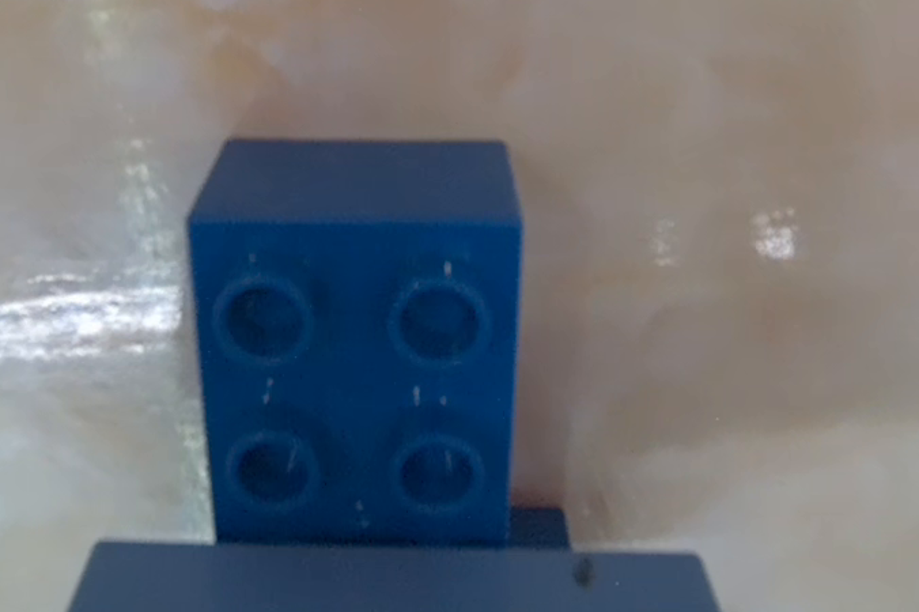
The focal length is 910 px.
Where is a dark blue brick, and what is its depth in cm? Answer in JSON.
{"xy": [352, 248], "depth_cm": 8.0}
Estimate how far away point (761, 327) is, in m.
0.104
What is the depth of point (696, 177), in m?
0.098
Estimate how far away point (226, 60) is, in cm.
9.5
